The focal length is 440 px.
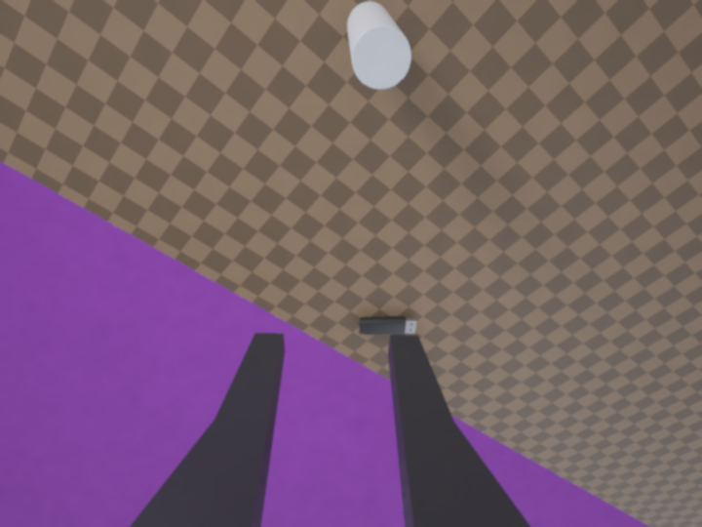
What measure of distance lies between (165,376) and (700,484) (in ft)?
5.190

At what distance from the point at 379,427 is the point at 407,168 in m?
1.769

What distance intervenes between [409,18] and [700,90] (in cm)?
18.1

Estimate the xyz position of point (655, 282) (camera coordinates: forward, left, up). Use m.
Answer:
(0.352, -0.241, -0.015)

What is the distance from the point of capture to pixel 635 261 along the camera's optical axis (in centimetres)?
33.9

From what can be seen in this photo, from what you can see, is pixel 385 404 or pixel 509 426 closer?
pixel 509 426

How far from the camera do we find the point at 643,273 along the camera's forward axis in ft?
1.136

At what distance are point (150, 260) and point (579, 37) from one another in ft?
4.348

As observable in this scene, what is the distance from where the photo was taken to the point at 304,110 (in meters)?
0.265

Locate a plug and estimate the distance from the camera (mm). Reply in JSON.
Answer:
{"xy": [387, 325], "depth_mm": 360}

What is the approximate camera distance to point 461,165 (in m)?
0.289

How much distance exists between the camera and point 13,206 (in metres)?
1.226

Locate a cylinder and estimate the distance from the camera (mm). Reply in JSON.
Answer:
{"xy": [377, 47], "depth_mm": 173}

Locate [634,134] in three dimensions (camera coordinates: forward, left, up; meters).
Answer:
(0.280, -0.178, 0.081)

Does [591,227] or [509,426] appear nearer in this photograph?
[591,227]

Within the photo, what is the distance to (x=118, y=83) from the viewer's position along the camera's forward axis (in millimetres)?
253

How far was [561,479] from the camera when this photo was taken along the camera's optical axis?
2.182 m

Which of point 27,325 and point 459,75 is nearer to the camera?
point 459,75

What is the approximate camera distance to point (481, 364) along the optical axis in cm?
40.3
